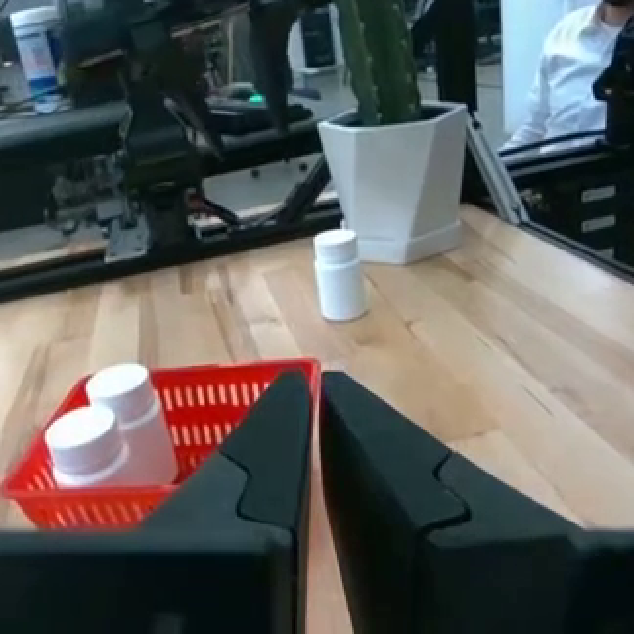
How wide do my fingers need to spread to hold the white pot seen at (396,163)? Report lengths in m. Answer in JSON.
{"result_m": 0.119}
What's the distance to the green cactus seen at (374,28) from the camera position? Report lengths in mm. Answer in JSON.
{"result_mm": 590}
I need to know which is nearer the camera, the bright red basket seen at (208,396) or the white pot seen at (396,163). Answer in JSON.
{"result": "bright red basket"}
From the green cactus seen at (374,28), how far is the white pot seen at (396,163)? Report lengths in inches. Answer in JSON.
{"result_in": 5.1}
